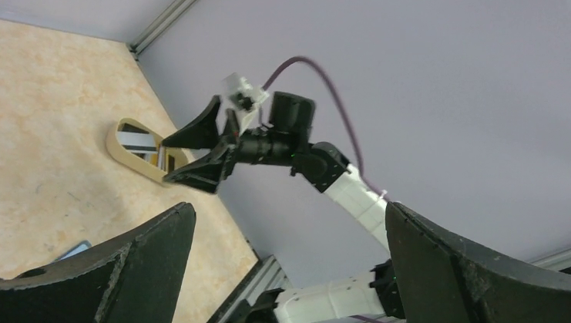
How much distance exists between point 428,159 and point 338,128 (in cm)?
23.0

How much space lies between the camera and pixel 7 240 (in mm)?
457

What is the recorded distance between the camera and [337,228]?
908 millimetres

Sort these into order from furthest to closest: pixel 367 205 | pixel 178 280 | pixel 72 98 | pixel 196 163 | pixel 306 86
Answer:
1. pixel 306 86
2. pixel 72 98
3. pixel 367 205
4. pixel 196 163
5. pixel 178 280

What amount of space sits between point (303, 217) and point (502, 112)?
54.7cm

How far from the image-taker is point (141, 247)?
0.096 meters

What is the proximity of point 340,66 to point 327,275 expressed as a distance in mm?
572

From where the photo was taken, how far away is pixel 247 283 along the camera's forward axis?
83.3 cm

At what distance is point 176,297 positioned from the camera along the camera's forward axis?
12.5cm

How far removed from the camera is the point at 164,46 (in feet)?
3.184

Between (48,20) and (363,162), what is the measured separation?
0.780m

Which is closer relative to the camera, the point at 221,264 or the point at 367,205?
the point at 367,205

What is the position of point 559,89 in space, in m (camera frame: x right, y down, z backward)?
(0.578, -0.153, -0.691)

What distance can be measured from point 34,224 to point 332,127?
0.645 m

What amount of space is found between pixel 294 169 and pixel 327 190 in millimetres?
62

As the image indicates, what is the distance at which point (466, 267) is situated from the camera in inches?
3.14

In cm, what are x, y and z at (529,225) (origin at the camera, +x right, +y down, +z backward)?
(56.6, 14.9, -75.8)

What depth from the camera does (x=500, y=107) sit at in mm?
732

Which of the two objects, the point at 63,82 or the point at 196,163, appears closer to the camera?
the point at 196,163

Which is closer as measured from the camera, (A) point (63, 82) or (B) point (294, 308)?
(B) point (294, 308)

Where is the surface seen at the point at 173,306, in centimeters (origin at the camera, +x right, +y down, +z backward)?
(-4.2, 5.4, -12.3)

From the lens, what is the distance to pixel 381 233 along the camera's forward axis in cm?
52.1

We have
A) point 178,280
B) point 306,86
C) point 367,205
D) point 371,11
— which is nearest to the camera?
point 178,280
